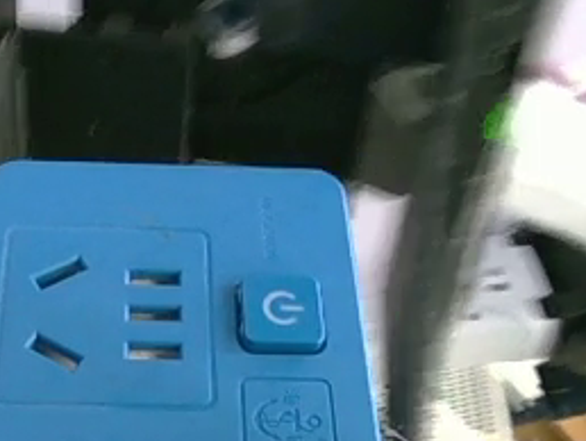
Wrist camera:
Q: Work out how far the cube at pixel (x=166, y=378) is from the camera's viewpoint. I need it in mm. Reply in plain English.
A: The cube at pixel (x=166, y=378) appears at a camera distance of 120 millimeters.
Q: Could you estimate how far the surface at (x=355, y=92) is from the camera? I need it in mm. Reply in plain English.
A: Looking through the camera, the surface at (x=355, y=92) is about 223 millimeters away.
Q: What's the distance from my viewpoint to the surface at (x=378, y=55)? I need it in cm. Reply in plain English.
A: The estimated depth of the surface at (x=378, y=55) from the camera is 20.8 centimeters.
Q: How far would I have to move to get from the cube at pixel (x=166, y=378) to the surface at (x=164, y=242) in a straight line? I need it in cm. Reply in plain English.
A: A string stretched from the cube at pixel (x=166, y=378) to the surface at (x=164, y=242) would measure 2.3 centimeters.
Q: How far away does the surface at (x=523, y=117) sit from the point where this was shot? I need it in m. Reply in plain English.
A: From the viewpoint of this photo, the surface at (x=523, y=117) is 0.388 meters away.
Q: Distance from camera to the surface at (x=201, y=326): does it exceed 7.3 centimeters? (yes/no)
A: yes
